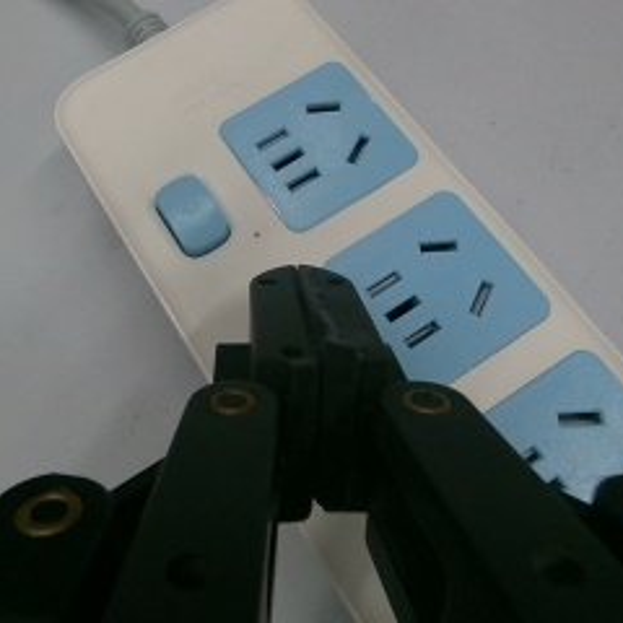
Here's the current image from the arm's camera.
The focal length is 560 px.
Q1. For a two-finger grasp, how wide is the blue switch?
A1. approximately 0.011 metres

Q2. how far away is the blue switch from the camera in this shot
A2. approximately 0.123 metres

